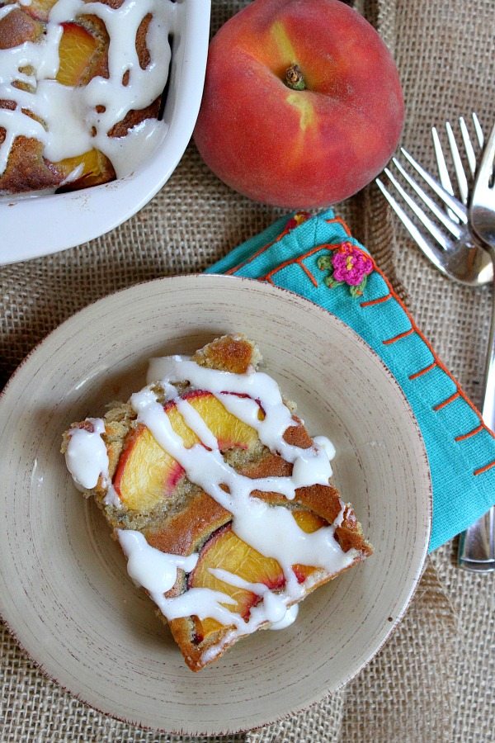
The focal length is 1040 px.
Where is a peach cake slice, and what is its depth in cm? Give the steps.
Position in the image: (215, 496)
Edges: (151, 362), (282, 625)
Apparent size = √((282 − 151)² + (625 − 362)²) = 294 px
Physical size ≈ 12.0 cm
Distance from the camera = focal length × physical size / apparent size = 1040 × 12.0 / 294 = 42.4 cm
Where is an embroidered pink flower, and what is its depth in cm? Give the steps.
Position in the image: (347, 267)
Edges: (321, 255), (367, 278)
Apparent size = √((367 − 321)² + (278 − 255)²) = 51 px
Physical size ≈ 2.3 cm
Distance from the camera = focal length × physical size / apparent size = 1040 × 2.3 / 51 = 46.9 cm
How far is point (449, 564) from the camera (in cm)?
49.5
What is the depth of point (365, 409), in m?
0.449
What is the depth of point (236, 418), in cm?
43.0
